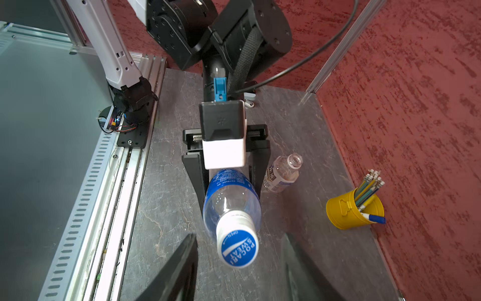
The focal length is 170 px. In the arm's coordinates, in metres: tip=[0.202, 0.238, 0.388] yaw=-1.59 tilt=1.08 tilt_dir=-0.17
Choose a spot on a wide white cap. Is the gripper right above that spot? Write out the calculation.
Wide white cap: pixel (238, 240)
Where the gripper would land: (230, 247)
Error right in the image ≈ 0.004 m
Error up in the image ≈ 0.003 m
Image right, in the arm's axes = (cos(yaw), sin(yaw)) = (cos(-1.59), sin(-1.59)) = (-0.019, -1.000)
Image up, in the arm's axes = (-sin(yaw), cos(yaw)) = (1.000, -0.019)
Move = error right × image right + error up × image up = 0.004 × (-0.019, -1.000) + 0.003 × (1.000, -0.019) = (0.003, -0.004) m
New position = tip + move = (0.202, 0.238) + (0.003, -0.004) = (0.205, 0.234) m
Distance to move = √(0.003² + (-0.004)²) = 0.005 m
Lined up (within 0.02 m)? 0.005 < 0.02, so yes
